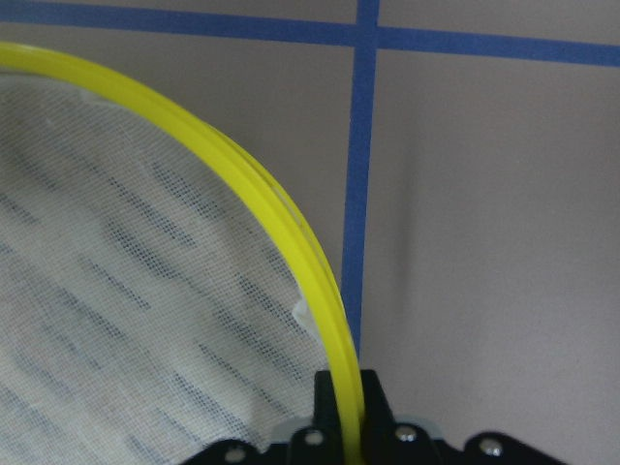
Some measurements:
Give an estimate of the distance between the surface at column 109, row 143 and the surface at column 14, row 400. In centimetres, please. 12.9 centimetres
What's the camera's distance to the surface at column 601, row 98? In centimetres, please. 20.5 centimetres
dist the surface at column 508, row 175 to the surface at column 601, row 98? In centimetres, please. 5.6 centimetres
